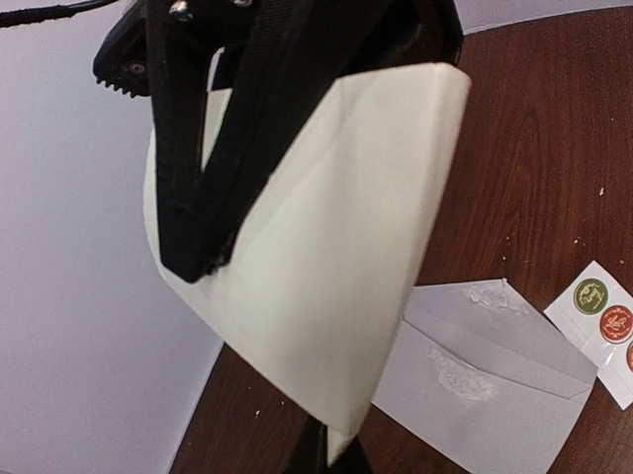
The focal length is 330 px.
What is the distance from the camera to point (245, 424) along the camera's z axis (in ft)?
1.44

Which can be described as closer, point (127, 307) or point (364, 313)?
point (364, 313)

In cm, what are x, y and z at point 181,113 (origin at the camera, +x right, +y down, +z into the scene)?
(-3.4, -3.2, 7.0)

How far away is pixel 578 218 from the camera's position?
10.09 inches

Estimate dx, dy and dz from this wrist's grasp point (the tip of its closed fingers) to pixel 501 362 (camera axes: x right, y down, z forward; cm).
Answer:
(15.4, 4.8, 15.9)

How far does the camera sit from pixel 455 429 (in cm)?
25.1

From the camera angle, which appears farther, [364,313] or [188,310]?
[188,310]

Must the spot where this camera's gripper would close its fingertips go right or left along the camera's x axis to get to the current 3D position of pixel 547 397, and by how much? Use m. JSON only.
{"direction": "right", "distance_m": 0.179}

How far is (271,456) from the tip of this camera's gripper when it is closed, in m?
0.37

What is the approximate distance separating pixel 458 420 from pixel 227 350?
0.42m

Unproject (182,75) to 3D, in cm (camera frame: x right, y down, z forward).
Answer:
(-3.5, -4.2, 6.9)

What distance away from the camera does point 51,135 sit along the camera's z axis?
388 mm

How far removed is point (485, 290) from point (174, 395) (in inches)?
22.54

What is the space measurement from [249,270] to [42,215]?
1.790ft

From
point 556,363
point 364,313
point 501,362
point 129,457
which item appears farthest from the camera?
point 129,457

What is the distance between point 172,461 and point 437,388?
56.0 centimetres

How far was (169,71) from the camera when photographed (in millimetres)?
66

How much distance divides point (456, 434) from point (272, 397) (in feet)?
0.88

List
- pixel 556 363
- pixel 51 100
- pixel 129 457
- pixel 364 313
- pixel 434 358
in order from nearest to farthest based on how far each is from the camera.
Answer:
pixel 364 313 → pixel 556 363 → pixel 434 358 → pixel 51 100 → pixel 129 457

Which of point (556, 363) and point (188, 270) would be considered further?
point (556, 363)

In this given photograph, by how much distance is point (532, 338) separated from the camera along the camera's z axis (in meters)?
0.24

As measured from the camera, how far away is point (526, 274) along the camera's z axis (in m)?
0.28

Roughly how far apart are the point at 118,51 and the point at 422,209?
5.39 inches

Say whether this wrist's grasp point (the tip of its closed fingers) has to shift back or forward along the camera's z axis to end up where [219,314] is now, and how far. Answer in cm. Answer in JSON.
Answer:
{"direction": "back", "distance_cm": 2.1}

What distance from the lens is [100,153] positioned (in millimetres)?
444

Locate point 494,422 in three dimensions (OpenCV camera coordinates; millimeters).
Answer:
(143, 148, 231)

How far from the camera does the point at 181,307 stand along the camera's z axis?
1.830ft
